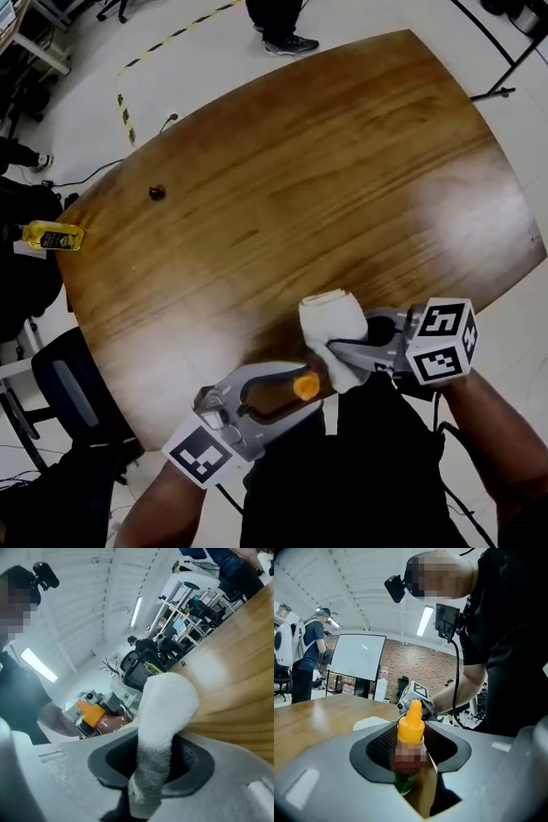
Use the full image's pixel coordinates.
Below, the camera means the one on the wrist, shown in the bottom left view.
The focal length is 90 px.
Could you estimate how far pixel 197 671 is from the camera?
26.1 cm

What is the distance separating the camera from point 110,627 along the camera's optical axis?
9.777ft

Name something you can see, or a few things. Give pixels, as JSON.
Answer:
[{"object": "bottle", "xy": [98, 718]}]

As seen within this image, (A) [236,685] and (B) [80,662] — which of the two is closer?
(A) [236,685]

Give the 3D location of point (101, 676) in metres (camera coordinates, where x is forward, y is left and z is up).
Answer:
(2.987, 1.157, 0.272)

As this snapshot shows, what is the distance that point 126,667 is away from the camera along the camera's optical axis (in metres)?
1.073

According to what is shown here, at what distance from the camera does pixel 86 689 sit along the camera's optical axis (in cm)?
275.6

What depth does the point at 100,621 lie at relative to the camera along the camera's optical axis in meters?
2.500

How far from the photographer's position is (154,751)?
7.2 centimetres

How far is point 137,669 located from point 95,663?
8.511ft

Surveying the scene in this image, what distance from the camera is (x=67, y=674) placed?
277.8cm

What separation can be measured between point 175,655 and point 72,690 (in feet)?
10.569

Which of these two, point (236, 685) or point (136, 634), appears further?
point (136, 634)

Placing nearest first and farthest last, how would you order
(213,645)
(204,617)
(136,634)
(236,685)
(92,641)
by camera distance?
1. (236,685)
2. (213,645)
3. (204,617)
4. (92,641)
5. (136,634)

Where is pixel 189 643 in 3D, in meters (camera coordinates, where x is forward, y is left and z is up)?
(2.490, -1.666, 1.370)

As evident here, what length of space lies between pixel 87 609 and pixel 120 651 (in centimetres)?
178.8

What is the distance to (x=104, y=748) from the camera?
2.86 inches

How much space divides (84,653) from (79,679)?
858mm
